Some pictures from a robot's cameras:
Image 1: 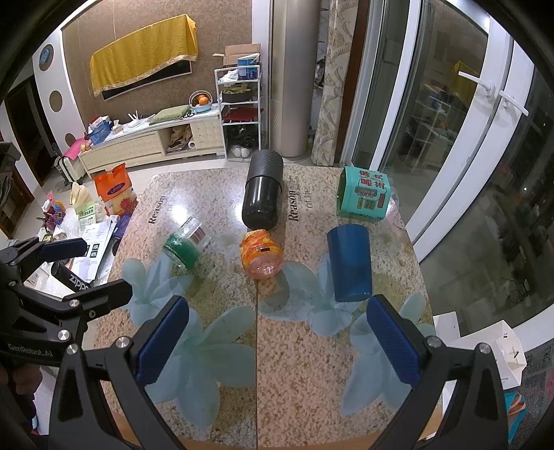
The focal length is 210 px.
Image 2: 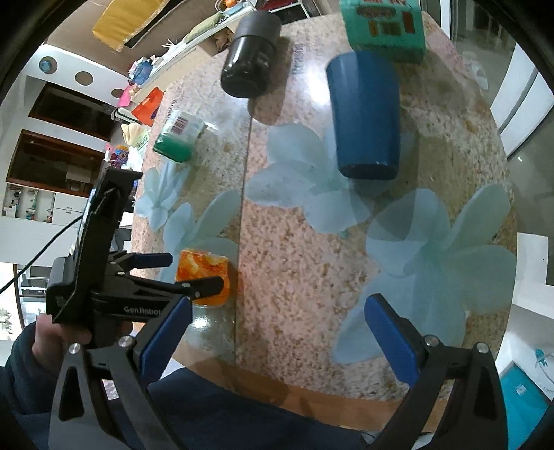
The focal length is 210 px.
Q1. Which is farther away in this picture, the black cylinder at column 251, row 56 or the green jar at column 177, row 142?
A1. The green jar

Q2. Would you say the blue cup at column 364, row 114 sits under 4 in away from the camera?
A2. No

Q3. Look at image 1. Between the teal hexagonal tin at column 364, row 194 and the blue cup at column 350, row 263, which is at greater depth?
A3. The teal hexagonal tin

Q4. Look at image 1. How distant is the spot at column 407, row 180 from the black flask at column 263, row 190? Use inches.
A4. 74.2 in

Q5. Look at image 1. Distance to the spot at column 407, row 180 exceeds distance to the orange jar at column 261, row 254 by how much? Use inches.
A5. 55.2 in

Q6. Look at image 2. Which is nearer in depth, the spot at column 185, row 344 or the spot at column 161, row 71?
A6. The spot at column 185, row 344

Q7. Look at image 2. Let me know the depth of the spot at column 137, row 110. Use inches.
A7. 26.3 in

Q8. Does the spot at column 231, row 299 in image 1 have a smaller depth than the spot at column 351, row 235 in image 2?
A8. No

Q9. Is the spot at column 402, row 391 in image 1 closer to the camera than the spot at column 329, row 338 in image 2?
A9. No

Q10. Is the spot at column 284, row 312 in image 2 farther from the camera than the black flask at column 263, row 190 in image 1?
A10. No

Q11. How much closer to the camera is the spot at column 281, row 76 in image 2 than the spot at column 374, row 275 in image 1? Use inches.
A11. 4.4 in

